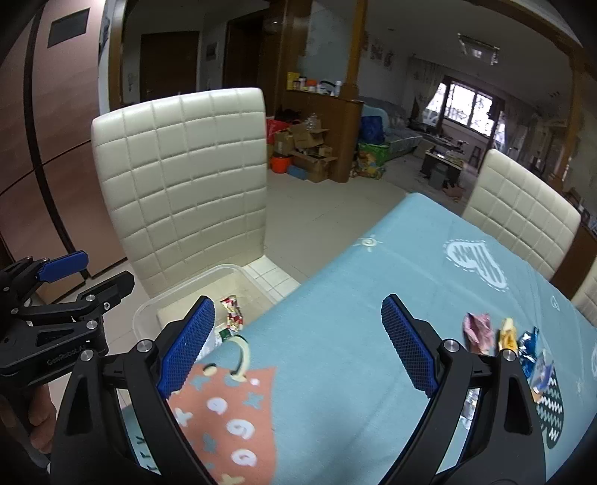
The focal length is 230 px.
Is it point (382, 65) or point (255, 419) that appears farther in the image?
point (382, 65)

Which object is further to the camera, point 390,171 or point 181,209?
point 390,171

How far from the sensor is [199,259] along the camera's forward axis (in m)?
0.55

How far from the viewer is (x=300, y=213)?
5.805 feet

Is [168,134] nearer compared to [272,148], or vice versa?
[168,134]

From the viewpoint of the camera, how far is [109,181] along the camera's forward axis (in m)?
0.30

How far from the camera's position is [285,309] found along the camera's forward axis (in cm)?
24.6

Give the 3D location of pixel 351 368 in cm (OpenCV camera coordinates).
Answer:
(5.2, 12.6, 19.5)

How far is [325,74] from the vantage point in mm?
2025

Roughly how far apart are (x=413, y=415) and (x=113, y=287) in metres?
0.28

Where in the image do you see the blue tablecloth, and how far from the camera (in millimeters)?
(354,316), 243 millimeters

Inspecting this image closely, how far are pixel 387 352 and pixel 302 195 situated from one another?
1.85m

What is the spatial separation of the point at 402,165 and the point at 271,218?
7.974 ft

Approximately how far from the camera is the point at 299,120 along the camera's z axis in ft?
6.88

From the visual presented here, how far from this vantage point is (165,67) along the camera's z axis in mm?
2384

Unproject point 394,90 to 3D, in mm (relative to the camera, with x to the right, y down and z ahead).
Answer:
(2099, -3244, 3914)

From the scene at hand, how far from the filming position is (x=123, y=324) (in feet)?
2.80

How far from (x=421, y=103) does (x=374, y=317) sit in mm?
5932
